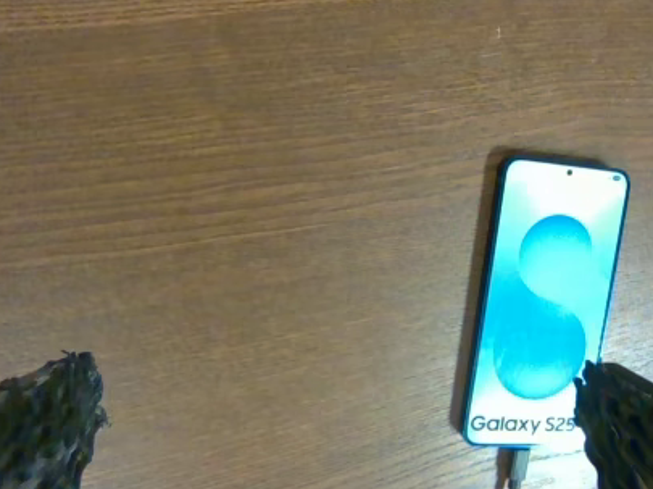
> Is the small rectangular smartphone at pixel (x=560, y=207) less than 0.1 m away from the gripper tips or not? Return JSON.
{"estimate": false}
